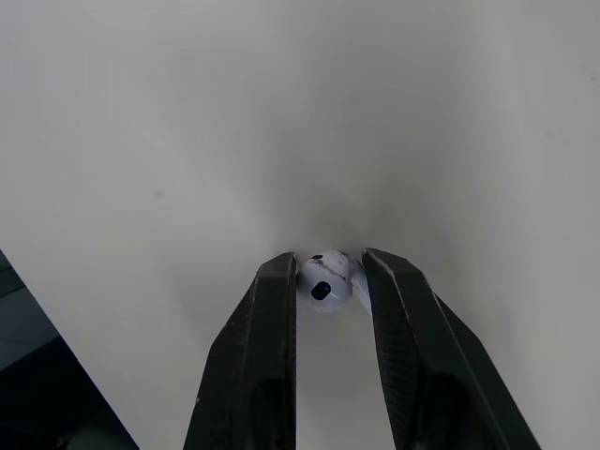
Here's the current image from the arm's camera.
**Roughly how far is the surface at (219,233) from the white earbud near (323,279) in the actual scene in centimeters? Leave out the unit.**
3.0

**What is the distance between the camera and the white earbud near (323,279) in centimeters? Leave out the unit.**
9.5

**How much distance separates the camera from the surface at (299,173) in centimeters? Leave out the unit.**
9.3

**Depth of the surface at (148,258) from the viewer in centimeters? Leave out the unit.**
10.0

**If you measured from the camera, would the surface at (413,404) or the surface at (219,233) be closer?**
surface at (413,404)

